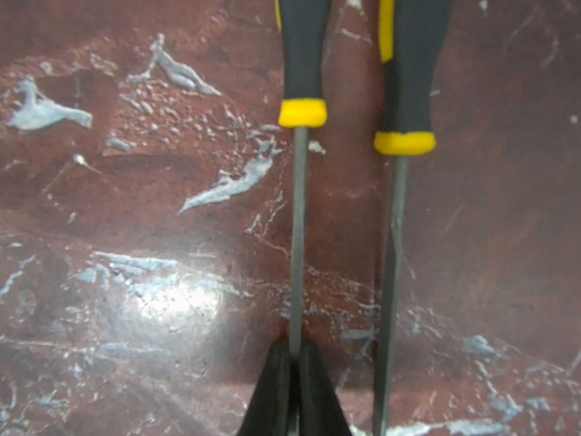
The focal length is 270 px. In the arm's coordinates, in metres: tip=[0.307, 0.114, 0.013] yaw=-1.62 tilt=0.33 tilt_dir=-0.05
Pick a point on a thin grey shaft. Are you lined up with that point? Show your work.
Thin grey shaft: pixel (392, 267)
Going straight down, the gripper lands at: (293, 349)
Error right in the image ≈ 0.030 m
Error up in the image ≈ 0.032 m
Image right, in the arm's axes = (cos(yaw), sin(yaw)) = (cos(-1.62), sin(-1.62)) = (-0.049, -0.999)
Image up, in the arm's axes = (-sin(yaw), cos(yaw)) = (0.999, -0.049)
Move = error right · image right + error up · image up = 0.030 · (-0.049, -0.999) + 0.032 · (0.999, -0.049) = (0.030, -0.032) m
Goal = tip + move = (0.307, 0.114) + (0.030, -0.032) = (0.337, 0.082) m
Length of the move = √(0.030² + (-0.032)²) = 0.044 m
Lined up (within 0.02 m)? 0.044 ≥ 0.02, so no
